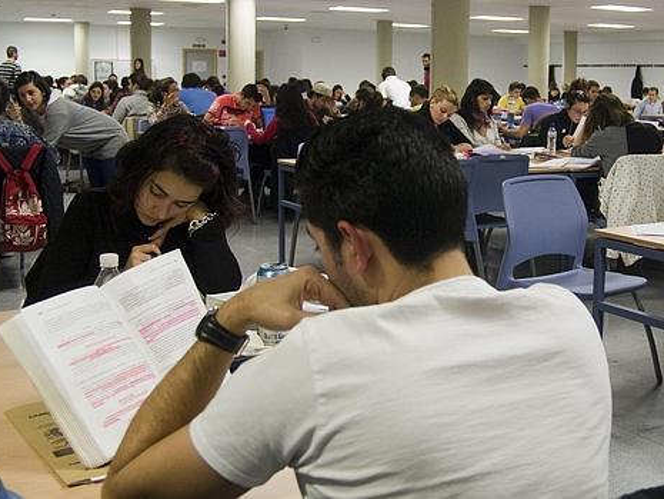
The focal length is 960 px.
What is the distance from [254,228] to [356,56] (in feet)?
53.0

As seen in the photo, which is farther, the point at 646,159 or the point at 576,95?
the point at 576,95

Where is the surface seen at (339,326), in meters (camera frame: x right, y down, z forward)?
(0.01, 0.08, 1.03)

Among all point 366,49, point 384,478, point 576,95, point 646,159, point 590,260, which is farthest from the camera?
point 366,49

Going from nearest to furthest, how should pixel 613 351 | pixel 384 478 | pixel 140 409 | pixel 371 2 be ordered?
1. pixel 384 478
2. pixel 140 409
3. pixel 613 351
4. pixel 371 2

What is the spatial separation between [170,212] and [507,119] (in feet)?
37.4

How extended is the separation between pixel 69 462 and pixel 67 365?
0.50 feet

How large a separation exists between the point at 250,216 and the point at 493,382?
7.35 meters

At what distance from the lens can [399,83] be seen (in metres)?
12.7

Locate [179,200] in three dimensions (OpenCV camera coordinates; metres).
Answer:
(-0.39, -0.12, 2.44)

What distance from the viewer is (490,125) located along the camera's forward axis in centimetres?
759

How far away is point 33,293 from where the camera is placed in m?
2.42

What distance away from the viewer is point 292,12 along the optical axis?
17.8m

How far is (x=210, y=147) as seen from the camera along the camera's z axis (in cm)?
244

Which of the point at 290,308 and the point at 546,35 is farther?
the point at 546,35

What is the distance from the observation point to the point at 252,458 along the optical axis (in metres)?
1.04

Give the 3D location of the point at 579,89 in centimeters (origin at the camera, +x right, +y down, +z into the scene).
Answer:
(219, -142, 854)

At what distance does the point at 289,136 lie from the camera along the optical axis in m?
7.93

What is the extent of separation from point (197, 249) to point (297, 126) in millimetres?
5540

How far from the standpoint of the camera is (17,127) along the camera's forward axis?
5.59 meters

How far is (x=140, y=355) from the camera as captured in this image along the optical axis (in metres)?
1.62

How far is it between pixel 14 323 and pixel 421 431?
0.75 m
